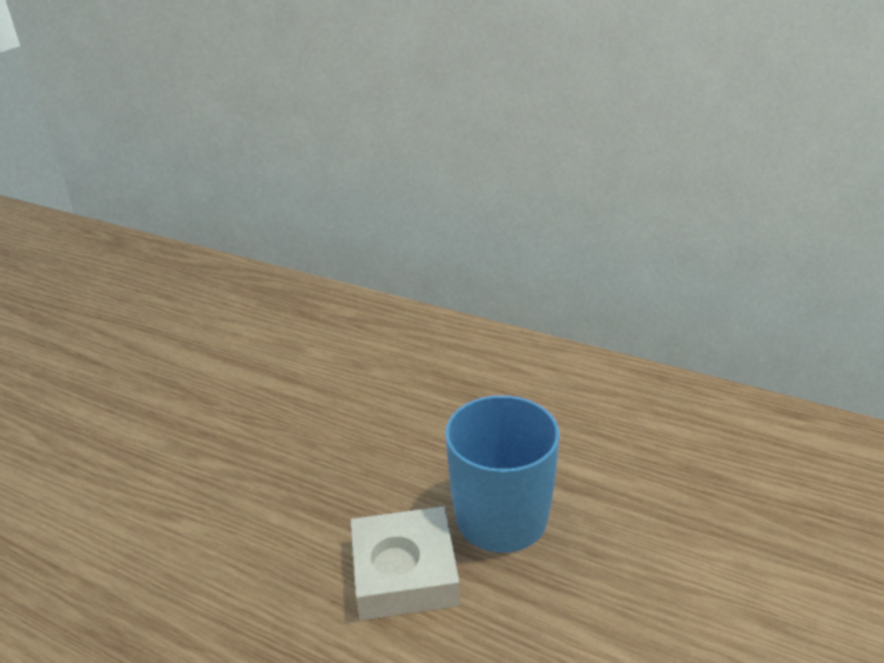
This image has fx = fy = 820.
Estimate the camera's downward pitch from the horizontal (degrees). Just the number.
34
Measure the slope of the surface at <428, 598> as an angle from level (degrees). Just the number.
90
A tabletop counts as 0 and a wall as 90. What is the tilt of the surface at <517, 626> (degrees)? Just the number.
0
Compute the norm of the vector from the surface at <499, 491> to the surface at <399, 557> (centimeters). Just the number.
9.6
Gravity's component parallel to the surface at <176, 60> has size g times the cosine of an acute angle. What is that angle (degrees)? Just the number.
0
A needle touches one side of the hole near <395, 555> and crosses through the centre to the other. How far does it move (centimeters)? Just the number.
3.7
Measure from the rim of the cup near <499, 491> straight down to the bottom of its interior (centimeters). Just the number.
8.8
